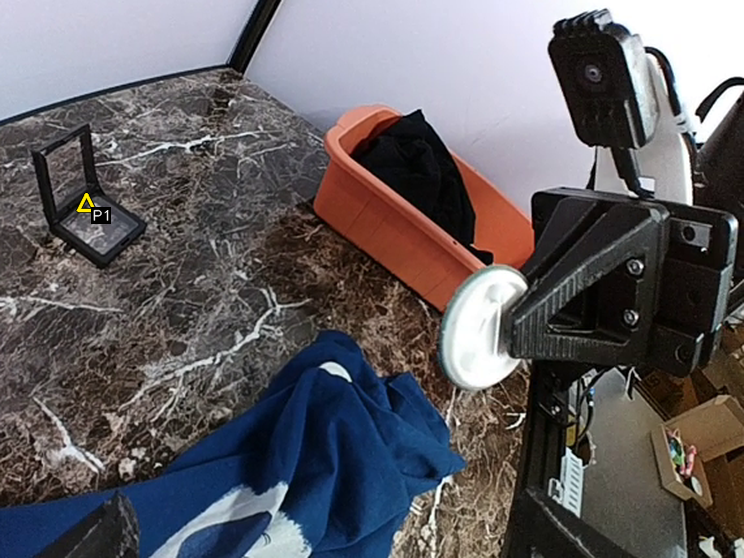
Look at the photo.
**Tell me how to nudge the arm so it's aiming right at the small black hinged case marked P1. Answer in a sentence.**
I'd say 0.229 metres to the left and 0.002 metres up.

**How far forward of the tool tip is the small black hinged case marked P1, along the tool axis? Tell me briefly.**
0.330 metres in the pointing direction.

